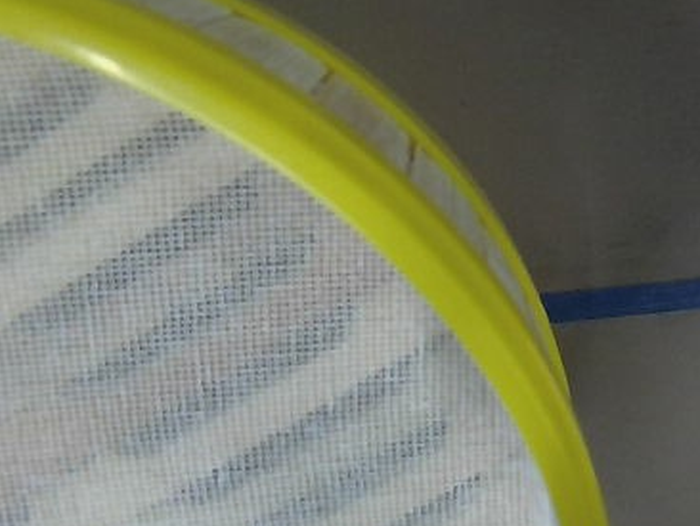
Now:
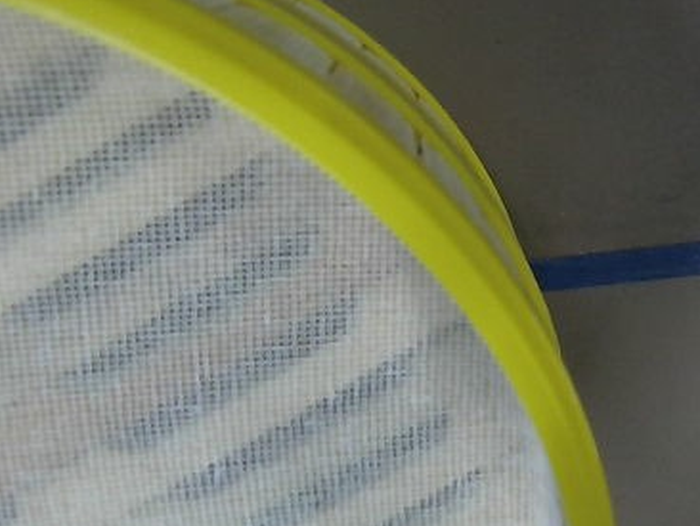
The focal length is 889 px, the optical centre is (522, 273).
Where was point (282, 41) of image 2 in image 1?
moved
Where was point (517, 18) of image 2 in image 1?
[480, 82]
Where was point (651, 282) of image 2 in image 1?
[603, 319]
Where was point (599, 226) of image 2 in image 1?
[555, 269]
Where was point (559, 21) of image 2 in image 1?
[518, 86]
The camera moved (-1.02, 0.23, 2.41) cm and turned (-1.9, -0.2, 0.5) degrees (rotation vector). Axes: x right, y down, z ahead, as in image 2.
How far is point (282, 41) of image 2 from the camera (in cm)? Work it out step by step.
Same point in image 1: it moved, so can't triangulate
Depth by eye: about 11.8 cm
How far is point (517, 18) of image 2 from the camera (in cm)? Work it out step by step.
Same point in image 1: (480, 82)
Lens distortion: small
With the camera's turn undone = (480, 82) rotated by (1.9, 0.2, -0.5) degrees = (481, 51)
Parallax in x = 481 - 517 = -36 px
Pixels from centre = 481 - 522 = -41 px
Depth = (focal length * move right - pixels from centre * move ahead) / parallax = (889 * (-1.02) - (-41) * 2.41) / (-36) = (-906.78 - (-98.81)) / (-36) = -807.97 / (-36) = 22.4 cm
